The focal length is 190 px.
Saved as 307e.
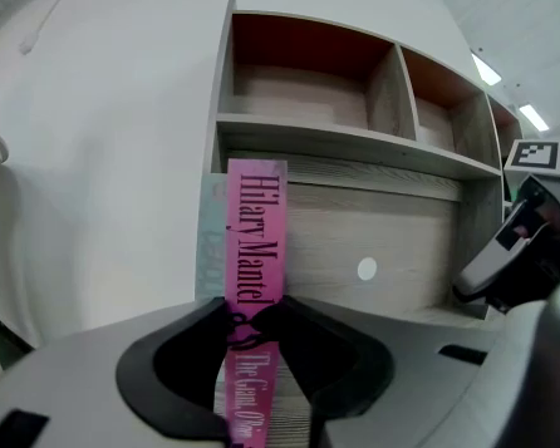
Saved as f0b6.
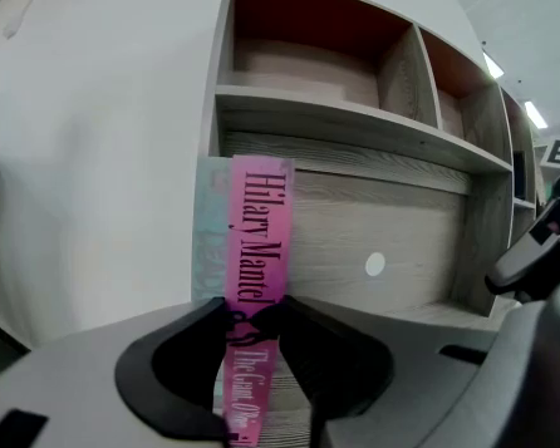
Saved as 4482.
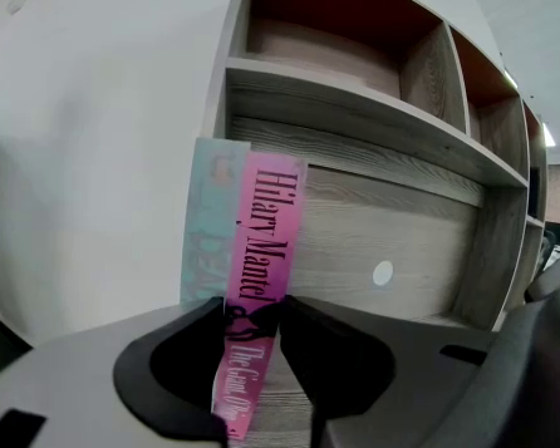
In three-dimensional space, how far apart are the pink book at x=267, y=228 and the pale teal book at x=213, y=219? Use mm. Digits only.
38
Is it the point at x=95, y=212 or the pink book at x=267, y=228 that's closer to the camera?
pink book at x=267, y=228
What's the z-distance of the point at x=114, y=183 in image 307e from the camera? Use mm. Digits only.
305
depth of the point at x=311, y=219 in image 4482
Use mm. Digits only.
300
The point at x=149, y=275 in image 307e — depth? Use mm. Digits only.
328
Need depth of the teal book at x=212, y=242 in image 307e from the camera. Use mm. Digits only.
181
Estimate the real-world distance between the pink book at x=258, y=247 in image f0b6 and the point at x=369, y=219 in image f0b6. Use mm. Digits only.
317
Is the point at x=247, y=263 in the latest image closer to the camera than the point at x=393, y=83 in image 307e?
Yes.
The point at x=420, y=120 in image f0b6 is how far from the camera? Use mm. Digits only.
241
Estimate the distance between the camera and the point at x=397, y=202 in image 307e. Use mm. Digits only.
394
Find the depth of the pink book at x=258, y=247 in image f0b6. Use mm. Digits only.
97
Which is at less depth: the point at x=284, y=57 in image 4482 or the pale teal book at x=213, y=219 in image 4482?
pale teal book at x=213, y=219 in image 4482
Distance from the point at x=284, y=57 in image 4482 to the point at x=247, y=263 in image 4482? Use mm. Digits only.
337
